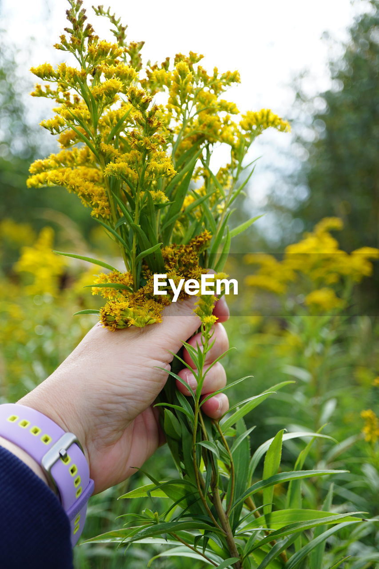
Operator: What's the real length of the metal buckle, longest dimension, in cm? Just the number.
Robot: 2.5
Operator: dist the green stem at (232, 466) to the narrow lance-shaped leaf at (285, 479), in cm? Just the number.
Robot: 2.8
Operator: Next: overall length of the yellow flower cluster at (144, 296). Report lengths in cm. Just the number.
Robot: 7.4
